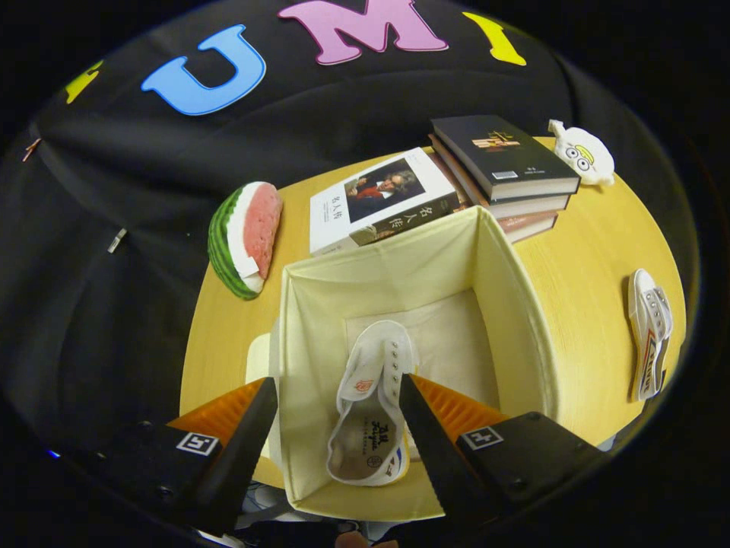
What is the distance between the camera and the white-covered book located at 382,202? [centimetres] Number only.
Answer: 39.3
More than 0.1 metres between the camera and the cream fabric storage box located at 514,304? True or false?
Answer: True
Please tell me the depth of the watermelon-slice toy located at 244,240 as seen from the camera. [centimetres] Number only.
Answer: 39.6
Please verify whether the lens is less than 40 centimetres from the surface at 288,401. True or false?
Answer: True
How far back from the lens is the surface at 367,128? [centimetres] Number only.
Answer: 55.7
